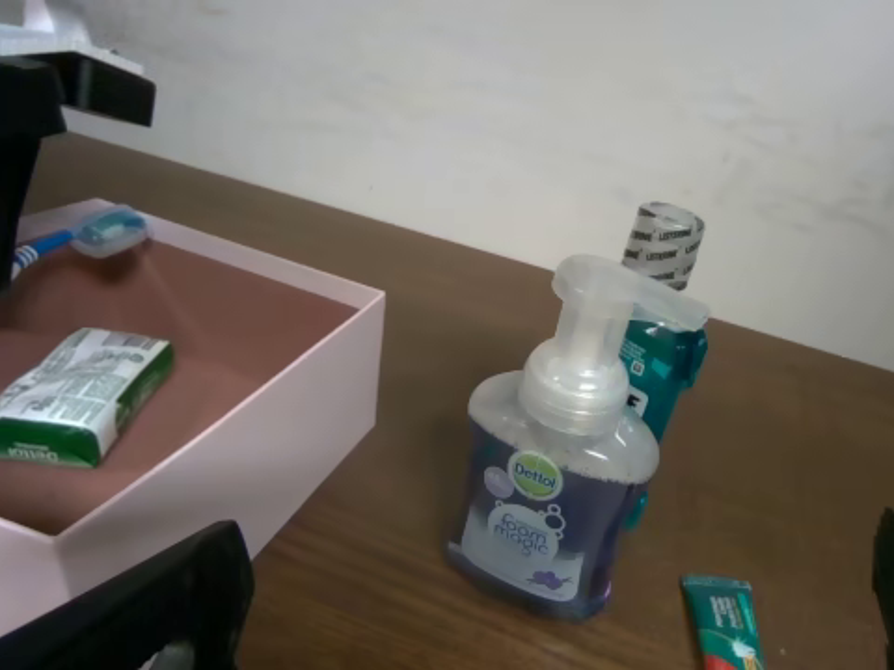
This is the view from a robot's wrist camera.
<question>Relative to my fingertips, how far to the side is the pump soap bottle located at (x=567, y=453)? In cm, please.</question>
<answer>My estimate is 1.0 cm to the right.</answer>
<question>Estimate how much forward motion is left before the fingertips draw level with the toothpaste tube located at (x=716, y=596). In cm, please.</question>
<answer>Approximately 14.6 cm.</answer>
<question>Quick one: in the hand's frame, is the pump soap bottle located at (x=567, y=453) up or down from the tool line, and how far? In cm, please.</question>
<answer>It's 7.0 cm down.</answer>
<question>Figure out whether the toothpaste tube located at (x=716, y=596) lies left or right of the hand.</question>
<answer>The answer is right.</answer>
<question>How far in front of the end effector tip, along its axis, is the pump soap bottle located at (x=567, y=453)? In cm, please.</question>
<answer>12.4 cm or so.</answer>
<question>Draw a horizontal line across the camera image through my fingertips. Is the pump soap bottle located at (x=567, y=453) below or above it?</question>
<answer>The pump soap bottle located at (x=567, y=453) appears above the fingertips in the camera image.</answer>
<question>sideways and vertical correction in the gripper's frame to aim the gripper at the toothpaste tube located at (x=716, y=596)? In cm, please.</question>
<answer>Move 8.7 cm to the right and 17.2 cm down.</answer>
